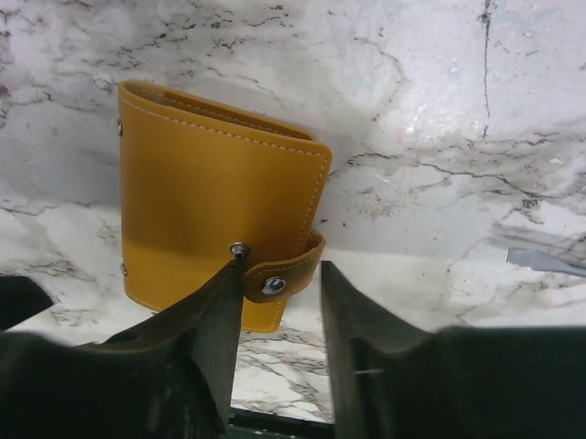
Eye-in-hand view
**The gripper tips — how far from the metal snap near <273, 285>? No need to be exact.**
It measures 10 mm.

